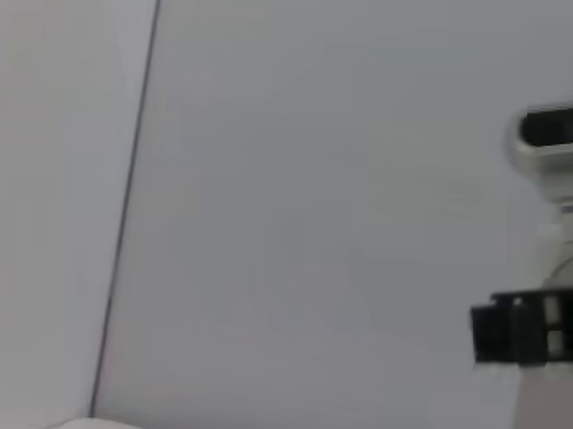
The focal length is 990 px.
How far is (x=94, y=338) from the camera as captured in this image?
941mm

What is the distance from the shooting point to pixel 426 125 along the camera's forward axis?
0.881 meters

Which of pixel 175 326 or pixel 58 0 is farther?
pixel 175 326

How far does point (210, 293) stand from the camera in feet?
3.063

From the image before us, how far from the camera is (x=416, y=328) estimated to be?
0.891 m

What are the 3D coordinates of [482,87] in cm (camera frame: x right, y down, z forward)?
(17.2, -11.2, 86.9)

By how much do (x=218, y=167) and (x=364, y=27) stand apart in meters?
0.186

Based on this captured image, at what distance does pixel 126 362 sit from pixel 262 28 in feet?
1.103

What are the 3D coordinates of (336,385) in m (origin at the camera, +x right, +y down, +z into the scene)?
(0.045, 0.156, 0.907)

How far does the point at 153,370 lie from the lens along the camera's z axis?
0.947 meters

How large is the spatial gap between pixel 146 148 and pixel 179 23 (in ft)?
0.391

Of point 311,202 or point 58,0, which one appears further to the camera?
point 311,202

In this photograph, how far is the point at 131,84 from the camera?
2.973 feet

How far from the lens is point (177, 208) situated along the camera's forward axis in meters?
0.939

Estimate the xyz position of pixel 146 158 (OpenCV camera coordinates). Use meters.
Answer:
(-0.130, -0.053, 0.942)

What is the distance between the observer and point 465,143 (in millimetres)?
875

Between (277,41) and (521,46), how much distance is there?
0.218 meters

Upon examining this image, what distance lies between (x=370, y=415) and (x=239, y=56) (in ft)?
1.138

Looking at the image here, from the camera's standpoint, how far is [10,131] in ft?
2.412

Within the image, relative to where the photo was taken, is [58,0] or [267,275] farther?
[267,275]

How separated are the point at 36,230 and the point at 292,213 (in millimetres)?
229
